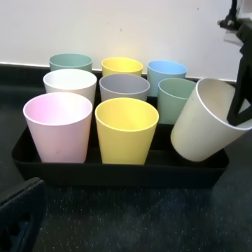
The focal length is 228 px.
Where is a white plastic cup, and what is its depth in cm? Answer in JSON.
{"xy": [203, 129], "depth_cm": 23.5}
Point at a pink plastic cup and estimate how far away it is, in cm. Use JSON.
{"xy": [60, 126], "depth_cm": 22.9}
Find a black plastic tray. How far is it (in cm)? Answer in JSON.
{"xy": [120, 171], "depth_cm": 26.2}
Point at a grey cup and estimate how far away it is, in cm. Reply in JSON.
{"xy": [124, 87], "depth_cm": 34.4}
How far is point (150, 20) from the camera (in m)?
0.417
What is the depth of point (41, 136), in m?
0.240
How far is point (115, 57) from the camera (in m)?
0.448
